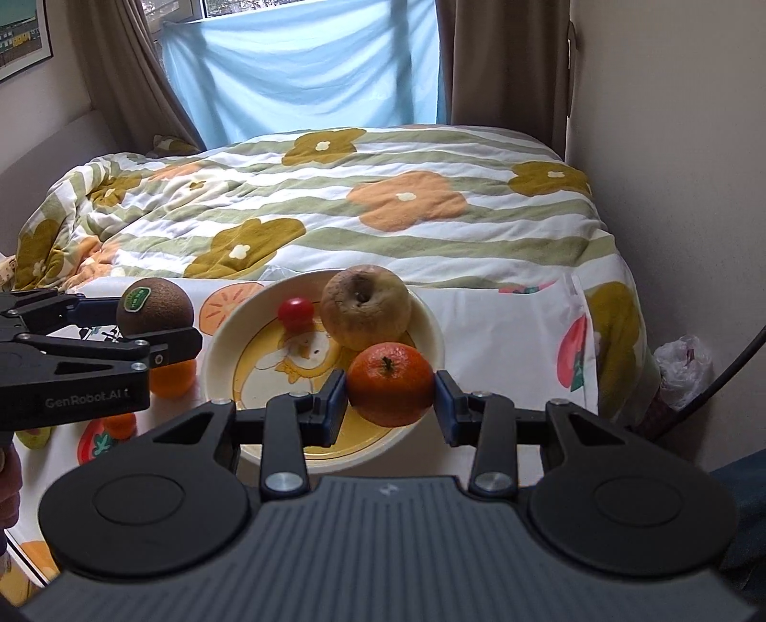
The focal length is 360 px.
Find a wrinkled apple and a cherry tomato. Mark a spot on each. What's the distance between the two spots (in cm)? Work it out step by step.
Wrinkled apple: pixel (366, 306), depth: about 26.7 cm
Cherry tomato: pixel (296, 311), depth: about 31.8 cm
Offset in the image plane: about 6.8 cm
Depth offset = 31.8 - 26.7 = 5.1 cm
Straight-line distance = sqrt(offset in the image plane^2 + depth offset^2) = sqrt(6.8^2 + 5.1^2) = 8.5 cm
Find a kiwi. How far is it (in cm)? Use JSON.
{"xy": [154, 306], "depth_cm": 16.8}
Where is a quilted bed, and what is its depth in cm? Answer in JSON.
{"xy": [383, 201], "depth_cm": 84.0}
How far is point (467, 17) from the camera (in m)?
0.96
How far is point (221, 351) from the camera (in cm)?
29.0
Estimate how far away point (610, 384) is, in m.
0.47
